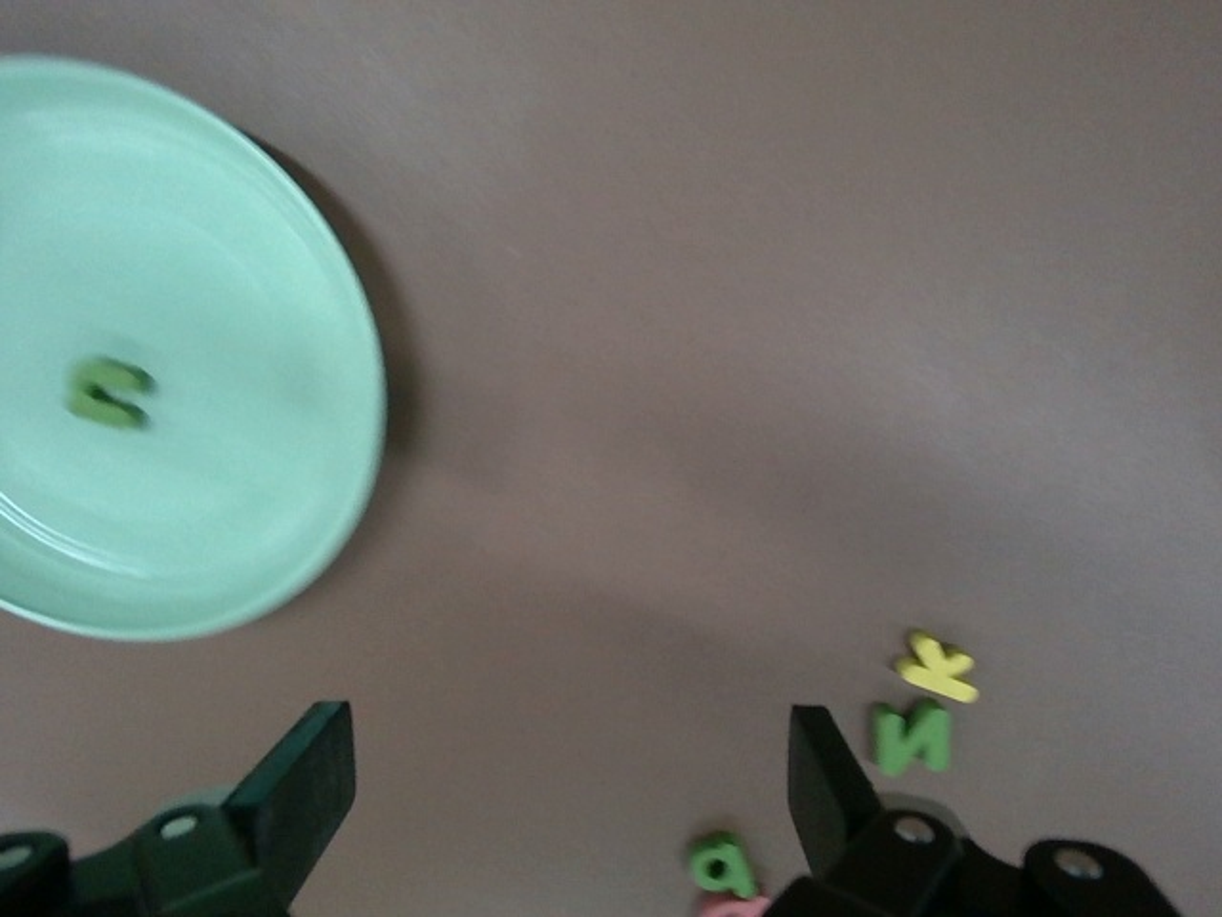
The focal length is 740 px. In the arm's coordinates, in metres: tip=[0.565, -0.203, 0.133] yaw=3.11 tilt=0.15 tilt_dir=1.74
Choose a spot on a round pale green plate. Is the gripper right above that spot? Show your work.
Round pale green plate: at (163, 249)
Spot straight below the gripper: (581, 540)
Gap right in the picture: about -0.147 m
Gap up in the picture: about 0.117 m
Picture right, in the arm's axes = (cos(yaw), sin(yaw)) = (cos(3.11), sin(3.11)) = (-1.000, 0.032)
Picture up, in the arm's axes = (-sin(yaw), cos(yaw)) = (-0.032, -1.000)
Move = gap right * picture right + gap up * picture up = -0.147 * (-1.000, 0.032) + 0.117 * (-0.032, -1.000) = (0.143, -0.122) m
Goal = tip + move = (0.565, -0.203) + (0.143, -0.122) = (0.708, -0.325) m
Length of the move = sqrt(0.143^2 + (-0.122)^2) = 0.188 m
Lined up (within 0.02 m)? 0.188 >= 0.02, so no
